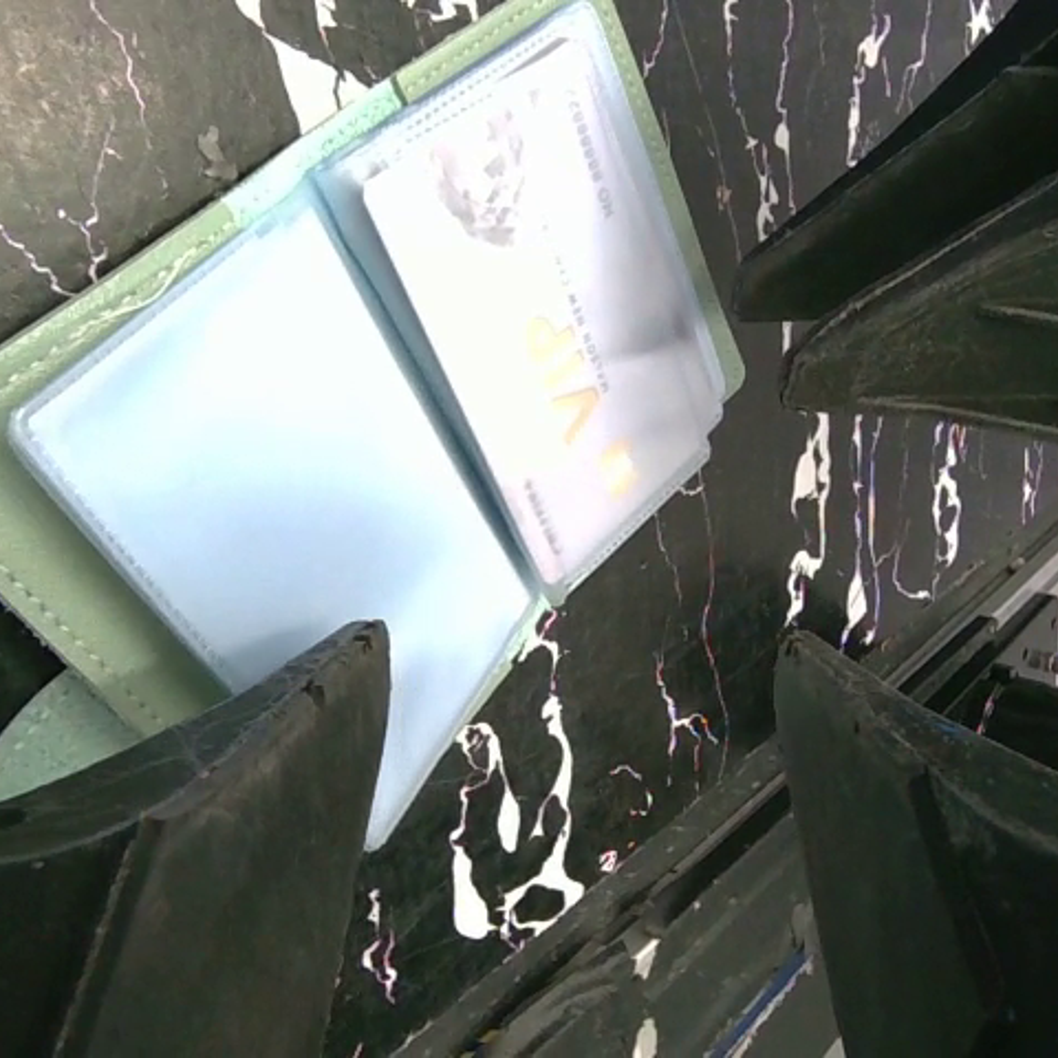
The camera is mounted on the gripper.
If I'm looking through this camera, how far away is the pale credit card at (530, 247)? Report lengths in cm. 17.5
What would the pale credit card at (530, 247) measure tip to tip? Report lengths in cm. 9.0
